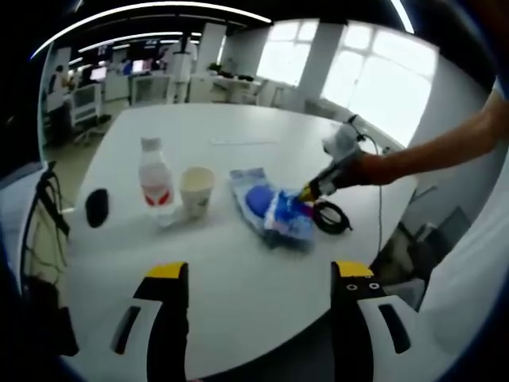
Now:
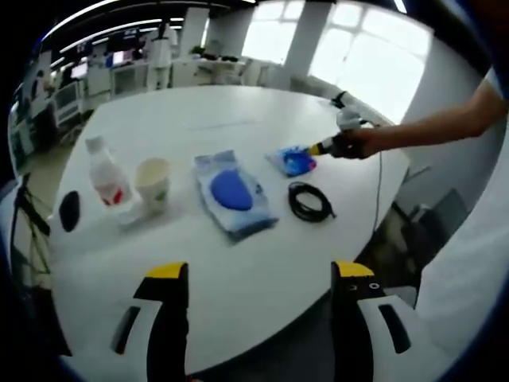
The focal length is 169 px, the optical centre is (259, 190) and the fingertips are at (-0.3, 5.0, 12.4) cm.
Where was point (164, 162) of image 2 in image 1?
[210, 172]
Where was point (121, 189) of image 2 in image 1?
[169, 190]
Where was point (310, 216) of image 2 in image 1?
[331, 228]
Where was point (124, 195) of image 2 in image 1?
[170, 197]
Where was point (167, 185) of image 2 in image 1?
[209, 193]
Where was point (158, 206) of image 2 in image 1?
[199, 211]
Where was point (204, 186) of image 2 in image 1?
[240, 197]
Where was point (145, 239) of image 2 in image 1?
[182, 242]
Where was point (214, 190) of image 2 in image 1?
[249, 202]
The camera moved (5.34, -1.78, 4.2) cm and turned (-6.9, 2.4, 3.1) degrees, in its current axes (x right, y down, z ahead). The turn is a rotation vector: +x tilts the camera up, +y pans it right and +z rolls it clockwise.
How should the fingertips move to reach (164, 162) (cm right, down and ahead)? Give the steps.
In image 1: (210, 172)
Lens distortion: too large to triangulate
Depth by eye ≈ 25.9 cm
Right of the camera ≈ -16.7 cm
Down from the camera ≈ -4.8 cm
Offset = (right, down, depth) - fingertips = (-16.7, -4.8, 25.9) - (-0.3, 5.0, 12.4) = (-16.4, -9.8, 13.5) cm
Would the fingertips close on that exact spot? no
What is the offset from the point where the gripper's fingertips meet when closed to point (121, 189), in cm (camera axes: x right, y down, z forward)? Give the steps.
In image 1: (169, 190)
Lens distortion: too large to triangulate
Depth by eye ≈ 18.9 cm
Right of the camera ≈ -20.7 cm
Down from the camera ≈ -0.2 cm
Offset = (right, down, depth) - fingertips = (-20.7, -0.2, 18.9) - (-0.3, 5.0, 12.4) = (-20.4, -5.2, 6.5) cm
Would the fingertips close on that exact spot? no
